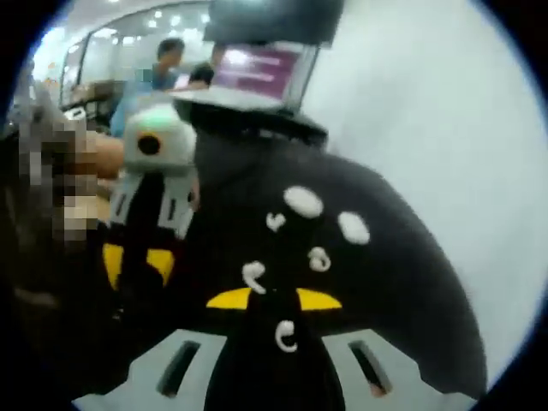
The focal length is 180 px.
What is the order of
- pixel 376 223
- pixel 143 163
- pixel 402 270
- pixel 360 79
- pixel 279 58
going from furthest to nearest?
pixel 360 79
pixel 279 58
pixel 376 223
pixel 402 270
pixel 143 163

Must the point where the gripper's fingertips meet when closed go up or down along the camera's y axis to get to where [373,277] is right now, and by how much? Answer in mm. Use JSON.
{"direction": "down", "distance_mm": 39}

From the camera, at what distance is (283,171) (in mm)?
390

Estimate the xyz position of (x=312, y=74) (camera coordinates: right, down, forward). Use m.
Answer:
(0.485, -1.714, 1.851)

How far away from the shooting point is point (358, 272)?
0.20m

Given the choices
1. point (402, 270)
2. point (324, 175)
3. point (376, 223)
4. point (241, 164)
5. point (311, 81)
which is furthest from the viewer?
point (311, 81)

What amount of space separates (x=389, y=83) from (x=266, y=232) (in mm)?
901

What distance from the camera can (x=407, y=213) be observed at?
16.57 inches

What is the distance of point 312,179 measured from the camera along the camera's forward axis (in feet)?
1.31

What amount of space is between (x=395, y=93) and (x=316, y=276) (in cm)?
83.9

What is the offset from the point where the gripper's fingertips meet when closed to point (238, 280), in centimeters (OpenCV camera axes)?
(-4.5, 1.5, 3.3)

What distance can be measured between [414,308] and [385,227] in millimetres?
185

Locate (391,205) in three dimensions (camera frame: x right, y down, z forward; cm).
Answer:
(32.3, -0.5, 42.6)

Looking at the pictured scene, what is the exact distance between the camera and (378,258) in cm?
23.7

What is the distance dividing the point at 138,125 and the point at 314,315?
18.2 centimetres

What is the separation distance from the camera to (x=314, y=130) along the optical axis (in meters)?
1.19

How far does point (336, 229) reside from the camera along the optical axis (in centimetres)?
26.7

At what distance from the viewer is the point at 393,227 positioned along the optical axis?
328 millimetres

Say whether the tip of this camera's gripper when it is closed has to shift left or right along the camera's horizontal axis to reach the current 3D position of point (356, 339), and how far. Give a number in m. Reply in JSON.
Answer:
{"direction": "right", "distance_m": 0.020}

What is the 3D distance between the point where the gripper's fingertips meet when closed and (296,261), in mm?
72

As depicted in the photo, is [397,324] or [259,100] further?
[259,100]

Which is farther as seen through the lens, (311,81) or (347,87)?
(311,81)

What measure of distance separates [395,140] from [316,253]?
66.7 cm

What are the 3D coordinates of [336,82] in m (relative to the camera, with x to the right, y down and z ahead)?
(0.499, -1.007, 1.160)

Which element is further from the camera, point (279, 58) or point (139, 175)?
point (279, 58)

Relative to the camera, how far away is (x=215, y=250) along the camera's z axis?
182mm

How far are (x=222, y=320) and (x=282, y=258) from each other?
0.14m
